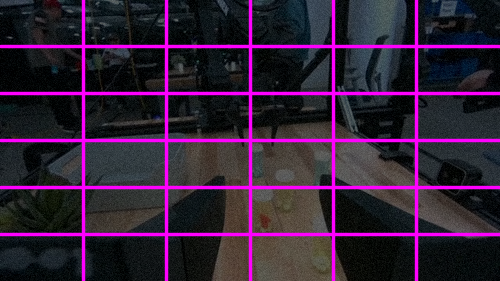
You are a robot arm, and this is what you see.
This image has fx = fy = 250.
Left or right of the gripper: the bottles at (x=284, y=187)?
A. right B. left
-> A
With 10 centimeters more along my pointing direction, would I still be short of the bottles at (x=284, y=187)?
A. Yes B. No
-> A
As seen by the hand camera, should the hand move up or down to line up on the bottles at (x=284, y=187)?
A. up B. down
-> B
